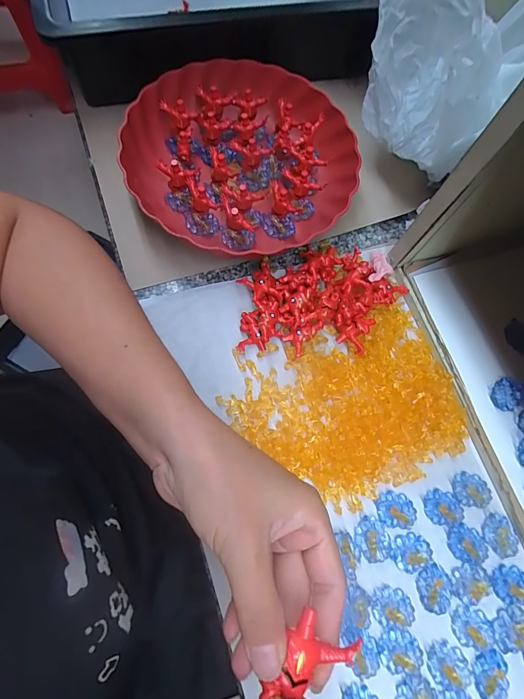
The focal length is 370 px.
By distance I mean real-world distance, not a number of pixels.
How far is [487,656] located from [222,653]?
246 mm

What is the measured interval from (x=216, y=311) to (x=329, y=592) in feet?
0.88

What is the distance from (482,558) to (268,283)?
32.0 cm

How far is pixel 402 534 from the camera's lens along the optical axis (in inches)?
13.19

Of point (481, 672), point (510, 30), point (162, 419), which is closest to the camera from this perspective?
point (162, 419)

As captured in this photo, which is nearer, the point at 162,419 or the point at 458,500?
the point at 162,419

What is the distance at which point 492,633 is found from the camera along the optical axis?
31.7 cm

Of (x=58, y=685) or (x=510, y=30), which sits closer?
(x=58, y=685)

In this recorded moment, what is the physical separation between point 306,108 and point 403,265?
0.21 meters

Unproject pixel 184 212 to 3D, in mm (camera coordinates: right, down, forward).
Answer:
(-85, -150, 405)

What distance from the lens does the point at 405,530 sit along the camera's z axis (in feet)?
1.10

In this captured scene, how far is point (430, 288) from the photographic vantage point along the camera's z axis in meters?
0.39

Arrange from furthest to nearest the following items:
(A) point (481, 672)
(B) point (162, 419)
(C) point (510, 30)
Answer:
(C) point (510, 30) > (A) point (481, 672) > (B) point (162, 419)

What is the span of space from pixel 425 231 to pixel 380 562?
0.985ft

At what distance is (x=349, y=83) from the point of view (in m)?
0.49

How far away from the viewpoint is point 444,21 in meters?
0.33

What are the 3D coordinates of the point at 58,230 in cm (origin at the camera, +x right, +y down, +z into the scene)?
(-13.8, -8.0, 25.0)

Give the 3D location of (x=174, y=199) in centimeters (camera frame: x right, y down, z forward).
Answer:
(-9.4, -16.1, 39.8)

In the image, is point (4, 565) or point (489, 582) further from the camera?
point (489, 582)

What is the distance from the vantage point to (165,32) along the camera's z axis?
0.36m

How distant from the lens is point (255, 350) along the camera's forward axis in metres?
0.37

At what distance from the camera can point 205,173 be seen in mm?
427

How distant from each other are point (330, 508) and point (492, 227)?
0.33m
